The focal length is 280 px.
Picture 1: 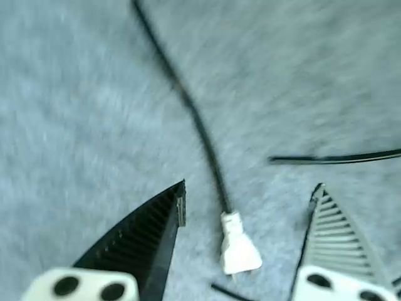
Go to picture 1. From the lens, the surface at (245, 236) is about 167 mm away.
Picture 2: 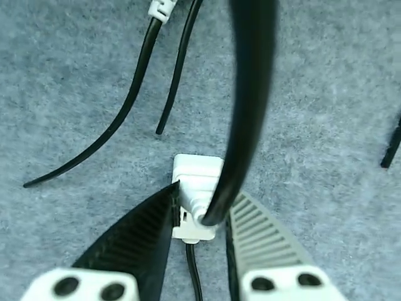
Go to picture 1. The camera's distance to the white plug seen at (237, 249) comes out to 163 mm.
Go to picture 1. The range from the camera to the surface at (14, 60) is 140 mm.
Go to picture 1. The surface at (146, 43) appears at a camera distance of 140 mm.
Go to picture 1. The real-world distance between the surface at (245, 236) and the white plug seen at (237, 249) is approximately 9 mm.
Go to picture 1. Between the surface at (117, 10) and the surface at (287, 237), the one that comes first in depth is the surface at (117, 10).
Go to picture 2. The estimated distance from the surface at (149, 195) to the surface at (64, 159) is 55 mm.
